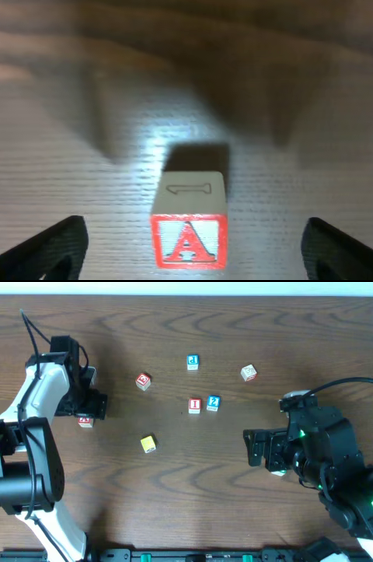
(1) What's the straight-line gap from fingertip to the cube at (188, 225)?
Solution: ~0.3 cm
